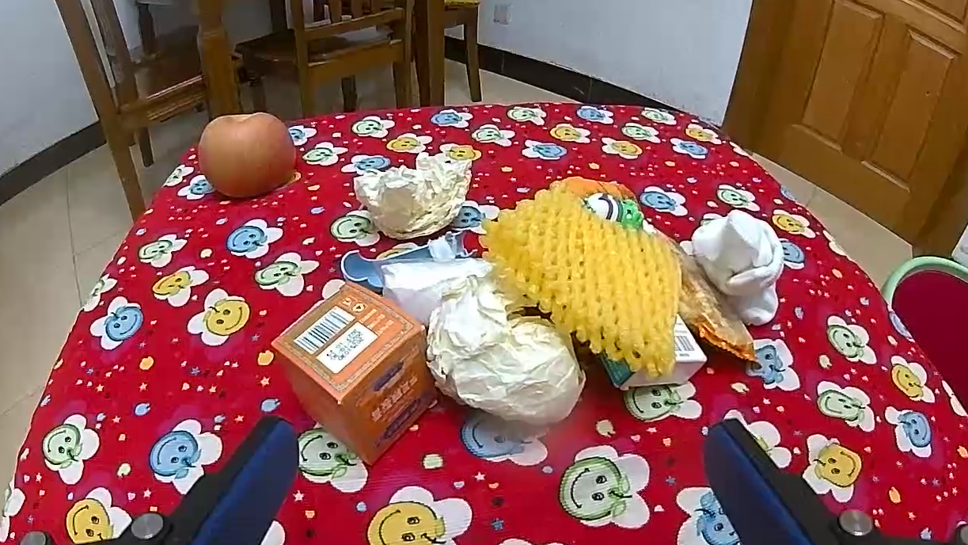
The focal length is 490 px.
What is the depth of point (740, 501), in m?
0.086
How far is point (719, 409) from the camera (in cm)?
20.7
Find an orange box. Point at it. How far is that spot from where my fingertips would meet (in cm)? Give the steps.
Where the fingertips would meet: pixel (503, 408), depth ~ 13.1 cm
Orange box: pixel (353, 359), depth ~ 16.4 cm
Ahead = object depth - fingertip depth = 16.4 - 13.1 = 3.3 cm
Right of the fingertips ~ -5.3 cm
Down from the fingertips ~ -0.7 cm
Total distance = sqrt(ahead**2 + right**2 + down**2) = sqrt(3.3**2 + (-5.3)**2 + (-0.7)**2) = 6.3 cm
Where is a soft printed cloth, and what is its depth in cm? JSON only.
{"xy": [736, 248], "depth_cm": 21.4}
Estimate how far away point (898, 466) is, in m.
0.178
